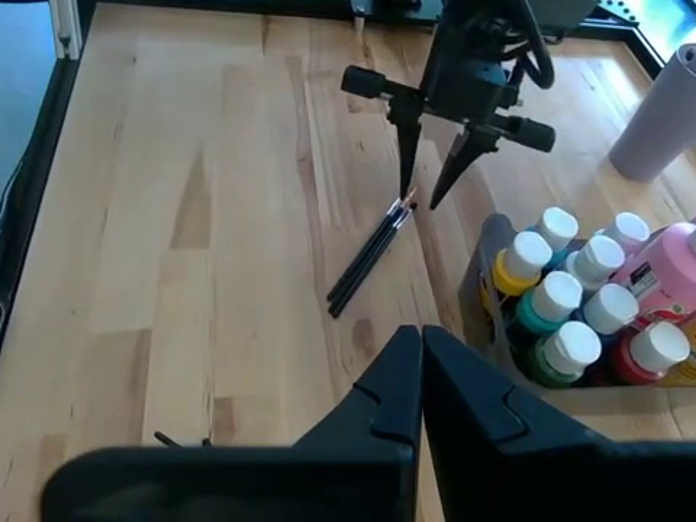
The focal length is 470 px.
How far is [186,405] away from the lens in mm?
325

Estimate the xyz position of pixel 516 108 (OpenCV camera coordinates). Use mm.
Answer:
(205, -186, 556)

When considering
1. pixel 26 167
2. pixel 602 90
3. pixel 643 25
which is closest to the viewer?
pixel 26 167

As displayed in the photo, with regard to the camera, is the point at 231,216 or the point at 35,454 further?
the point at 231,216

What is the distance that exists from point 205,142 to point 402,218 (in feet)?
0.664

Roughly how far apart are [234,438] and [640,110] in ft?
1.635

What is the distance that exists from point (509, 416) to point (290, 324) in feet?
1.025

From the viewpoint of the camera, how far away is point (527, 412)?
63mm

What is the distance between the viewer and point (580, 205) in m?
0.476

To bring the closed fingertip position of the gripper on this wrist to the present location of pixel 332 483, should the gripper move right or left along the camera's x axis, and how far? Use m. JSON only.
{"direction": "left", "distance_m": 0.020}

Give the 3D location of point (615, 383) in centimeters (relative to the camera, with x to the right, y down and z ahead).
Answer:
(17.7, 8.1, 29.7)

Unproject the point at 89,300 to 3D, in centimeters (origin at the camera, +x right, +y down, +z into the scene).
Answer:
(-19.0, 2.9, 35.9)

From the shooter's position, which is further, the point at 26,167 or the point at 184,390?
the point at 26,167

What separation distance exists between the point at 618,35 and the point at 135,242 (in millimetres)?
716

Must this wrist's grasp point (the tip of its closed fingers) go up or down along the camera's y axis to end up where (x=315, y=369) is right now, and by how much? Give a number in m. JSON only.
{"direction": "down", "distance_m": 0.061}

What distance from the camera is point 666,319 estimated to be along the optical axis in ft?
0.939

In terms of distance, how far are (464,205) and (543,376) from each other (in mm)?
215

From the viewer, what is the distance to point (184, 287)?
37.3cm

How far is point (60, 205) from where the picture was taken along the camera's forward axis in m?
0.403

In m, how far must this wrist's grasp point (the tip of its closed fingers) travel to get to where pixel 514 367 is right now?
0.200

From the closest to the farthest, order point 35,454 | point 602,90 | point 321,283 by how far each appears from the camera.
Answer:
point 35,454, point 321,283, point 602,90

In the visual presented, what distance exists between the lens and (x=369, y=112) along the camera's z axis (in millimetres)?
514

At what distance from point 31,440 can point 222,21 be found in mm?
484

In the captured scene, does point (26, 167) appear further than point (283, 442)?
Yes

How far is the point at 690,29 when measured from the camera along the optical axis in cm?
255.3

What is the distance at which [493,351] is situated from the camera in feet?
1.033

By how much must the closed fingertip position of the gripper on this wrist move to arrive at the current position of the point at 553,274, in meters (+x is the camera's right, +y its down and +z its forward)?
(0.113, -0.010, 0.184)
